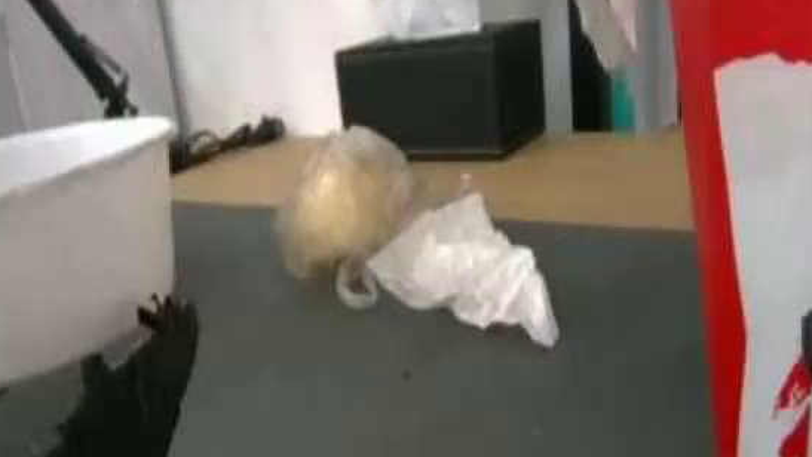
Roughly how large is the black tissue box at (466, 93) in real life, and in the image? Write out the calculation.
Actual size ≈ 22.7 cm
Opposite edges: (342, 107), (542, 85)
Apparent size = √((542 - 342)² + (107 - 85)²) = 201 px
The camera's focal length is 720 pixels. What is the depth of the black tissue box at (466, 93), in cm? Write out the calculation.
Depth = focal length · actual size / apparent size = 720 · 22.7 / 201 = 81.3 cm
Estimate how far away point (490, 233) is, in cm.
47.6
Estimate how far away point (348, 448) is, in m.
0.328
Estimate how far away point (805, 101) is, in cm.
14.1
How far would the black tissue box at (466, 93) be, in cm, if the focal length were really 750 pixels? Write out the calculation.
Depth = focal length · actual size / apparent size = 750 · 22.7 / 201 = 84.7 cm
